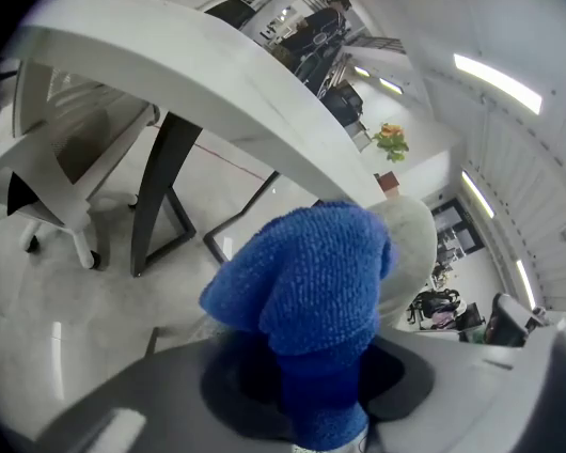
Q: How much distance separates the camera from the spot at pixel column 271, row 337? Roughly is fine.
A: 7 centimetres
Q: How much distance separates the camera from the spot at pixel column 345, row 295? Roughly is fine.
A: 7 centimetres
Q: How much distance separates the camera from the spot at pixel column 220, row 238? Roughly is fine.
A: 85 centimetres
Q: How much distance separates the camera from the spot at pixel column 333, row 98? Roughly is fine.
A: 158 centimetres
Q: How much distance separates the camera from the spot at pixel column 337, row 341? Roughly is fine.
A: 6 centimetres
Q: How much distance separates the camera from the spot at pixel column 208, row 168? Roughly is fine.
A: 104 centimetres
